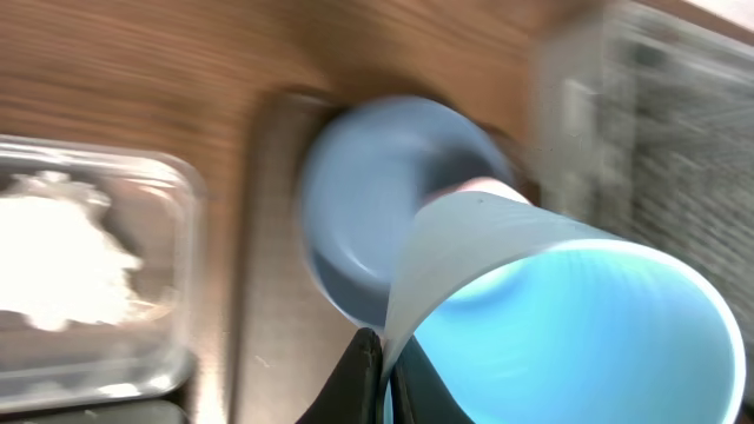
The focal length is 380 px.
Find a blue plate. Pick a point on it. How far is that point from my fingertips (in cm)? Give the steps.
Where the fingertips would meet: at (376, 348), depth ≈ 9.5 cm
Blue plate: at (402, 148), depth ≈ 36.7 cm
Forward = object depth − fingertip depth = 36.7 − 9.5 = 27.2 cm
Right of the fingertips ≈ 2.2 cm
Down from the fingertips ≈ -9.5 cm
Straight-line distance = √(forward² + right² + down²) = √(27.2² + 2.2² + (-9.5)²) = 28.9 cm
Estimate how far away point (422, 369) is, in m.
0.070
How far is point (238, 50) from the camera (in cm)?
31.6
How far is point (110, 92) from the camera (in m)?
0.281
